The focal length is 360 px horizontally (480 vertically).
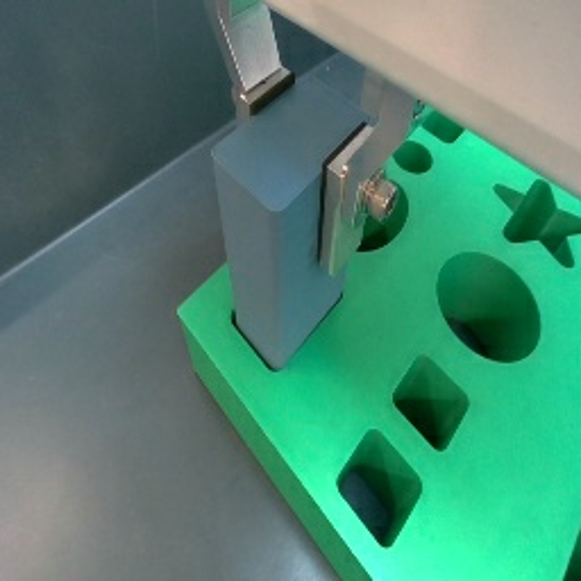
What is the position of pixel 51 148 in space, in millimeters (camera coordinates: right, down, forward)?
(-158, -72, 238)

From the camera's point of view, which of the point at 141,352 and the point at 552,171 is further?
the point at 141,352

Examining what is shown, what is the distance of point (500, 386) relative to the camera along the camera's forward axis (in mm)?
159

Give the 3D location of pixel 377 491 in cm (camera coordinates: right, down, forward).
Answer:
(4.8, 7.7, 17.9)

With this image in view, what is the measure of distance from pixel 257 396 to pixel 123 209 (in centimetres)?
18.3

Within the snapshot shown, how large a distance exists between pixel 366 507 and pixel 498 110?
158 mm

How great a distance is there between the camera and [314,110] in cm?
12.3

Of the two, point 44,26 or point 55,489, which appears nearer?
point 55,489

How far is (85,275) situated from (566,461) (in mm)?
282

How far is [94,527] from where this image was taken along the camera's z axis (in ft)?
0.578

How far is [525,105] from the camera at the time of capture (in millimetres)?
62

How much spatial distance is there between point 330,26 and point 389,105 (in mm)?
25

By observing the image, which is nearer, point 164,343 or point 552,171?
point 552,171

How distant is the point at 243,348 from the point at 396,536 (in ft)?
0.286

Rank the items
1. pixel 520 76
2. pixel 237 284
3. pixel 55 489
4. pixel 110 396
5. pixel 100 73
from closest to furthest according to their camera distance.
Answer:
1. pixel 520 76
2. pixel 237 284
3. pixel 55 489
4. pixel 110 396
5. pixel 100 73

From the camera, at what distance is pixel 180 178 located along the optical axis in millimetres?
294

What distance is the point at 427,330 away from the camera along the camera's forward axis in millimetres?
174

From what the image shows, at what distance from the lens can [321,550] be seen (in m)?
0.170

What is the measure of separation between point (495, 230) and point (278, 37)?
0.238 m

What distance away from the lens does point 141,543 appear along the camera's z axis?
0.174 m

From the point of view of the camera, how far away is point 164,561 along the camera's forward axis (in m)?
0.170

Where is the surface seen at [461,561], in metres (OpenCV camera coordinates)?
(0.065, 0.074, 0.127)

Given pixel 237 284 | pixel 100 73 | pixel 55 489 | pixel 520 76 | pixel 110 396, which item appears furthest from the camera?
pixel 100 73
